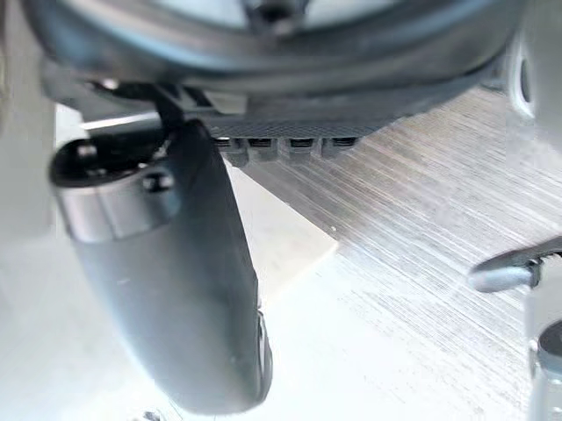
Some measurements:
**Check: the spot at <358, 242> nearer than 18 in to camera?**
nope

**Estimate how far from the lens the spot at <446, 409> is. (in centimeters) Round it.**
63 cm

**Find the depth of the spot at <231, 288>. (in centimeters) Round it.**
7 cm

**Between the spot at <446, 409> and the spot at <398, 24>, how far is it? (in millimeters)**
854 mm

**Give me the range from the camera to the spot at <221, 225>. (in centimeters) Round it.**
6 cm

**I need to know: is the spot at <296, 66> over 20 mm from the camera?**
yep

